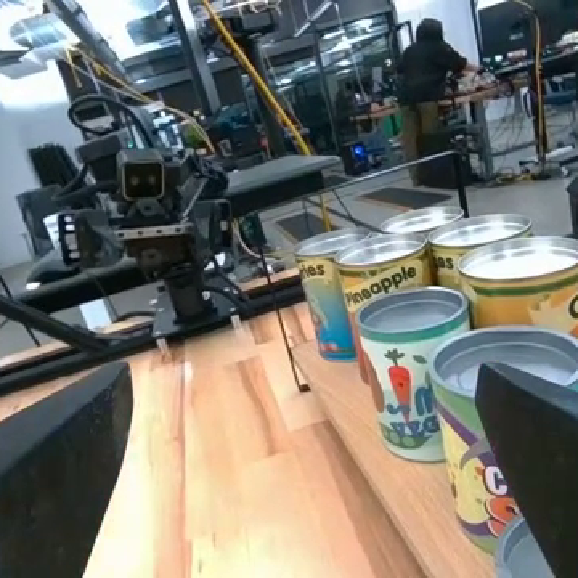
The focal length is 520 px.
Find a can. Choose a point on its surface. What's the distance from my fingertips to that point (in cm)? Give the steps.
Where the fingertips would meet: at (314, 379), depth: about 10.9 cm
Can: at (434, 318), depth: about 30.0 cm
Ahead = object depth - fingertip depth = 30.0 - 10.9 = 19.1 cm
Right of the fingertips: about 8.7 cm
Down from the fingertips: about -0.2 cm
Total distance = sqrt(ahead^2 + right^2 + down^2) = sqrt(19.1^2 + 8.7^2 + (-0.2)^2) = 21.0 cm
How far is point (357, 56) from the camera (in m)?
4.589
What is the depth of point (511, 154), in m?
4.433
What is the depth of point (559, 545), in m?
0.083
